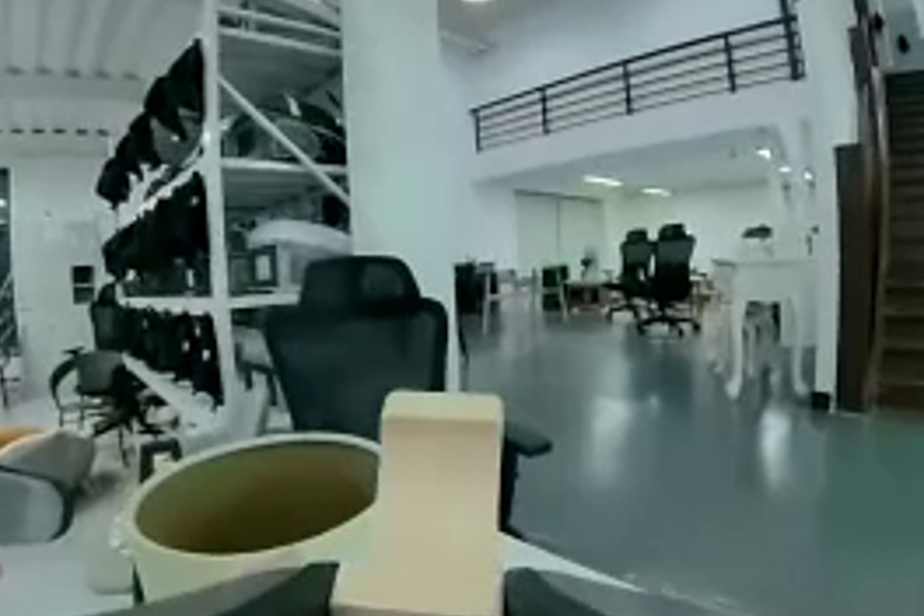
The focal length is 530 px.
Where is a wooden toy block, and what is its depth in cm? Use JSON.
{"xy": [439, 526], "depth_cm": 11.0}
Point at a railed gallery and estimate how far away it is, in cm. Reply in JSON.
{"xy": [635, 82], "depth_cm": 577.2}
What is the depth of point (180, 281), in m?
2.035
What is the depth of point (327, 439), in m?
0.391
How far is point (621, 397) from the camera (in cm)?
291.3
